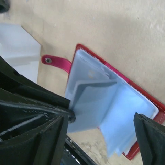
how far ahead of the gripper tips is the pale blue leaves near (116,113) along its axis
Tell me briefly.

40 mm ahead.

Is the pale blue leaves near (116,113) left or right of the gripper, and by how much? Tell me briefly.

About 21 mm to the right, I think.

